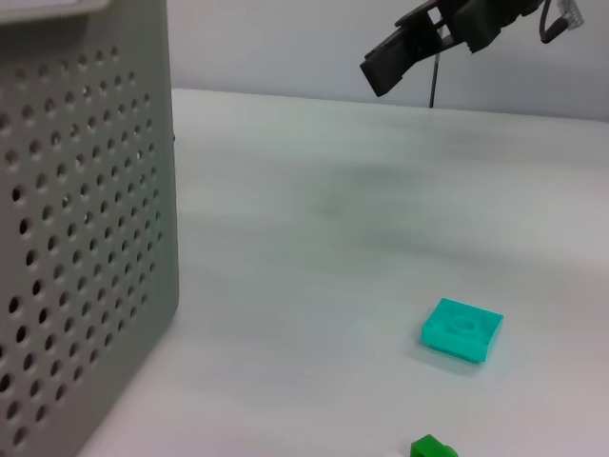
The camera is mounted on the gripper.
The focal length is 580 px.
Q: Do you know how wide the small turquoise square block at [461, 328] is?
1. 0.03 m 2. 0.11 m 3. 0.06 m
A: 1
